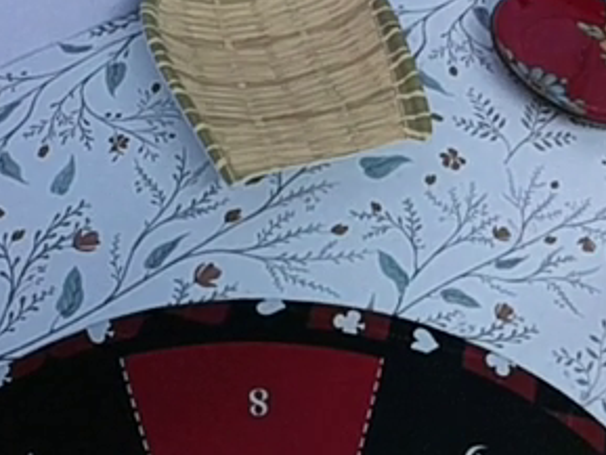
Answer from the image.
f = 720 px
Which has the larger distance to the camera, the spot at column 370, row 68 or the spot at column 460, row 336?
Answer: the spot at column 370, row 68
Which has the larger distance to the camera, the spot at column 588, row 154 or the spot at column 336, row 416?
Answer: the spot at column 588, row 154
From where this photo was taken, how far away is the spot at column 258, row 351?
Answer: approx. 14.2 in
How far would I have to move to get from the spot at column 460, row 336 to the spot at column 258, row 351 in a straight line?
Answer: approx. 4.2 in
